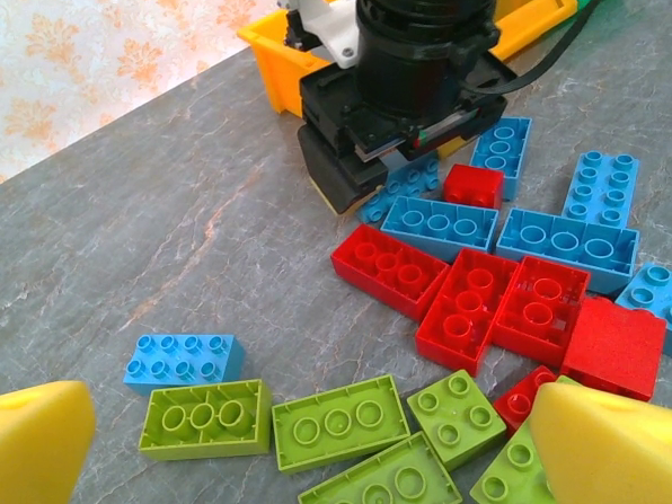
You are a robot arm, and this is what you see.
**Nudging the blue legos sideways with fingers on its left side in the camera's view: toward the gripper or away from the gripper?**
Away from the gripper

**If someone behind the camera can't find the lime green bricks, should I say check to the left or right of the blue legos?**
Left

